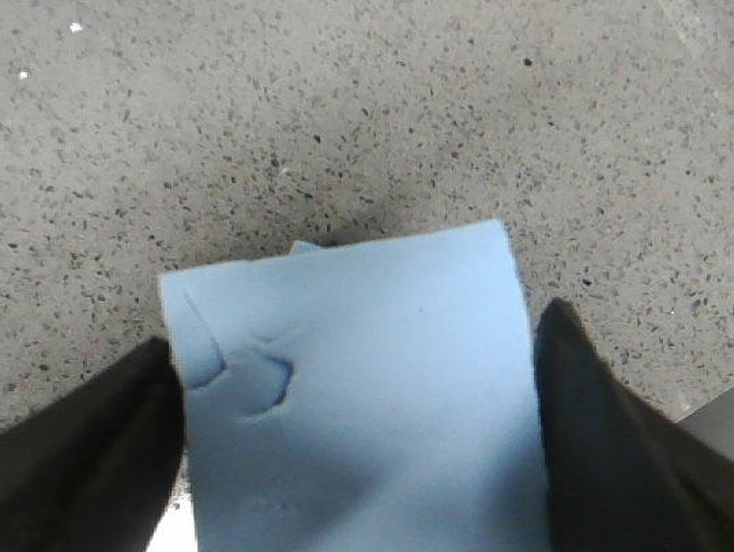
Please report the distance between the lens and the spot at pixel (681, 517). Roughly 73 mm.
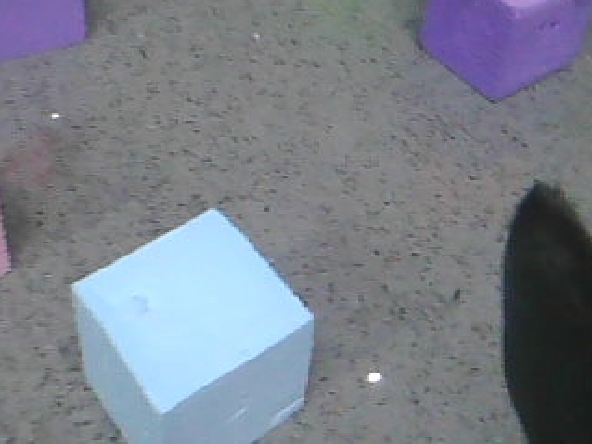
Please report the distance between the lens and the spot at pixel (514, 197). Roughly 432 mm.
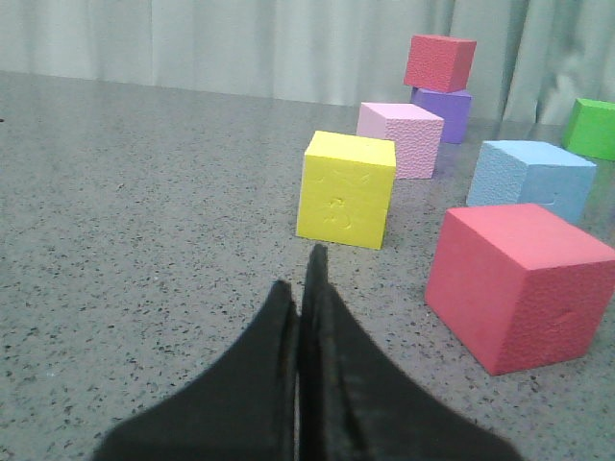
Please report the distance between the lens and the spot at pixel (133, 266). Roughly 277 mm.
